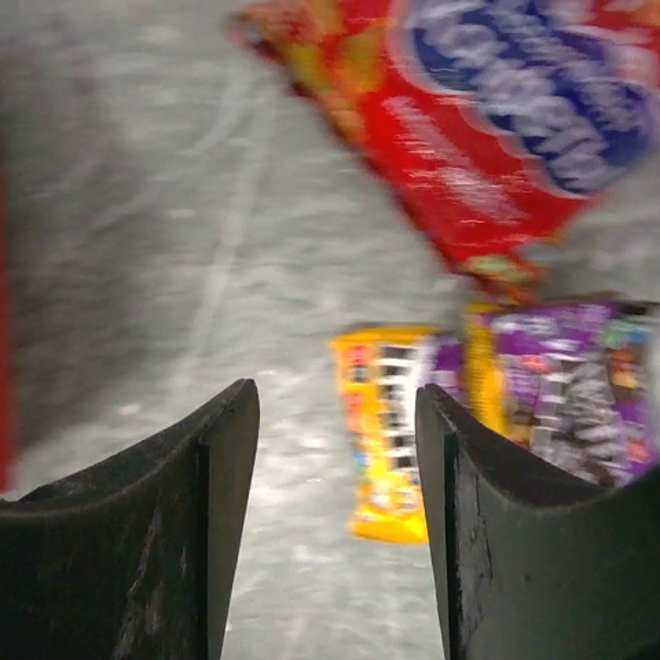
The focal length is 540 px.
If the yellow packet at x=382, y=428 stays put and the purple packet at x=568, y=387 is nudged so they separate, which way is the purple packet at x=568, y=387 nudged, left or right, as the camera sees it? right
Should I tell a person facing the camera to turn to their left from the yellow packet at x=382, y=428 to find the purple packet at x=568, y=387? yes
If I poke the chip bag at x=527, y=124 on its left side, will it slide toward the centre of the photo? no
